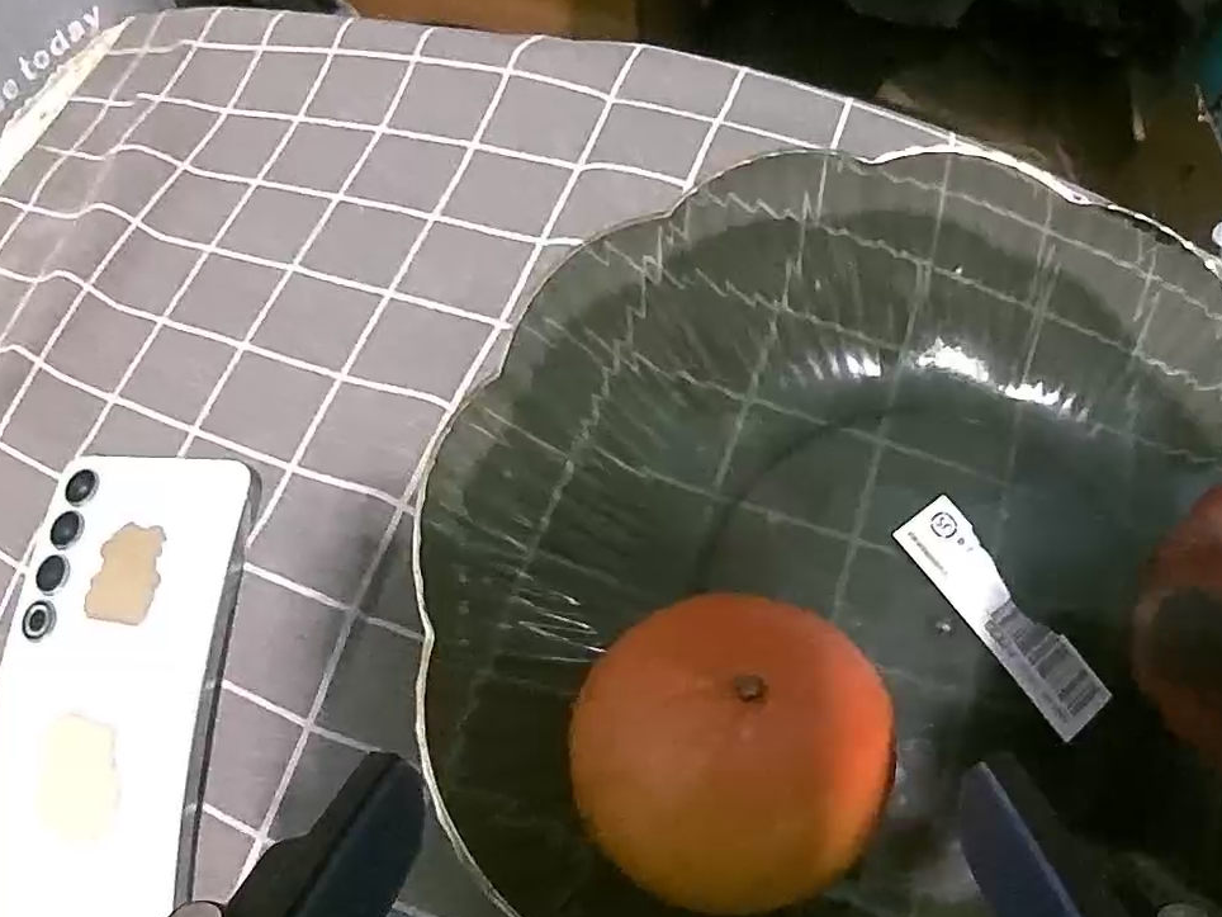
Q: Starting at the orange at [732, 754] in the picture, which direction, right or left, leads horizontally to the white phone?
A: Left.
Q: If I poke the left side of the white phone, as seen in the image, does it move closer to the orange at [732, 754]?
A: Yes.
